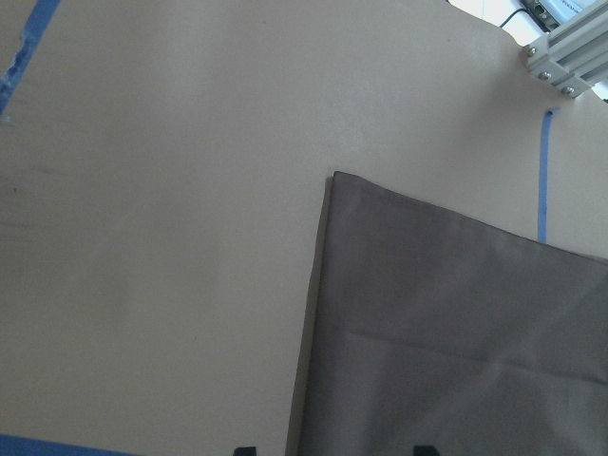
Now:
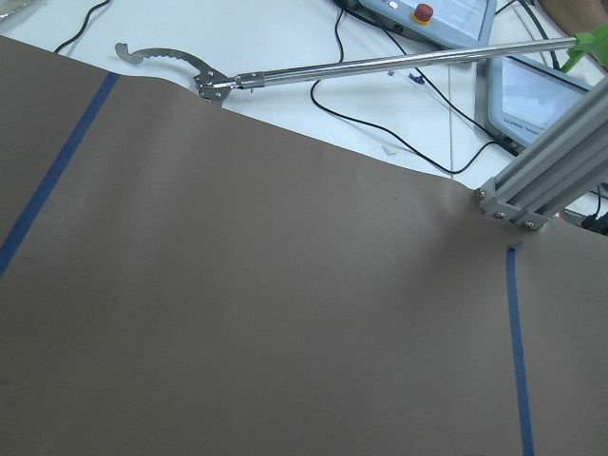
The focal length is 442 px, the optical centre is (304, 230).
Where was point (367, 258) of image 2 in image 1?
[416, 99]
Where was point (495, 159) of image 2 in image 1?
[525, 26]
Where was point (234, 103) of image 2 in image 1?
out of view
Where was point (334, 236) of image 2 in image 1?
[387, 69]
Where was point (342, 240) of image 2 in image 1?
[394, 76]
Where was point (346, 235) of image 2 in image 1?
[398, 70]
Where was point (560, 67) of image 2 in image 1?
out of view
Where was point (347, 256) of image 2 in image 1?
[398, 93]
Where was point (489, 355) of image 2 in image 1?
[518, 210]
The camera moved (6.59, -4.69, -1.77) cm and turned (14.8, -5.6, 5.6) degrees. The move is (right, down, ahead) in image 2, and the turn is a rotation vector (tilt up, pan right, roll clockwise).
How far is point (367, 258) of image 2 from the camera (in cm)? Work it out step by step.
In image 1: (416, 99)
Lens distortion: small
Without the rotation = (416, 99) rotated by (-14.8, 5.6, -5.6) degrees = (449, 203)
Parallax in x = 449 - 367 = 82 px
Pixels from centre = 449 - 304 = 145 px
Depth = (focal length × move right - pixels from centre × move ahead) / parallax = (442 × 6.59 - 145 × (-1.77)) / 82 = (2912.78 - (-256.65)) / 82 = 3169.43 / 82 = 38.7 cm
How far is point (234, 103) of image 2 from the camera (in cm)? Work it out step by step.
In image 1: out of view, so can't triangulate
Depth by eye ≈ 56.4 cm
